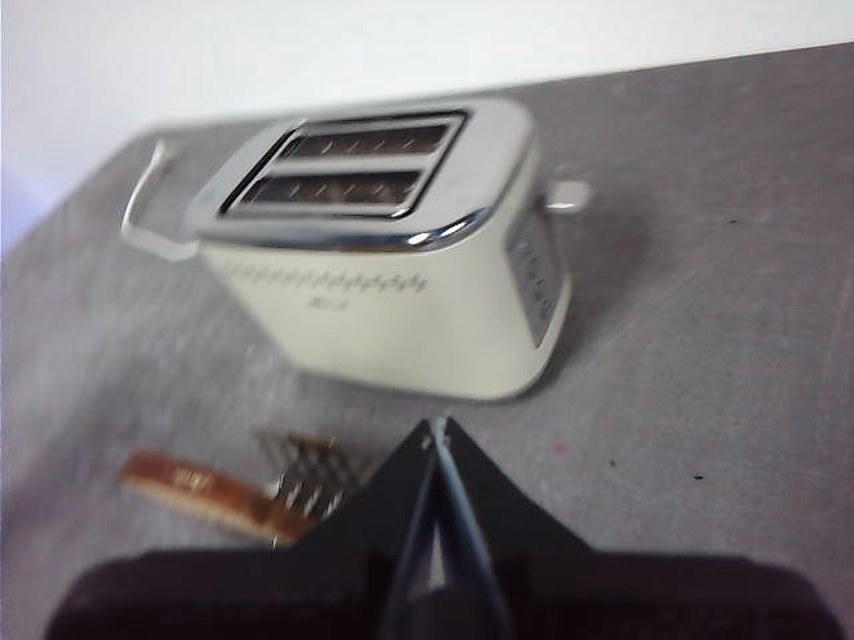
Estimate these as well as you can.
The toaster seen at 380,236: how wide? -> approx. 9.8 in
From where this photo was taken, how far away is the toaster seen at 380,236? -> approx. 13.8 in
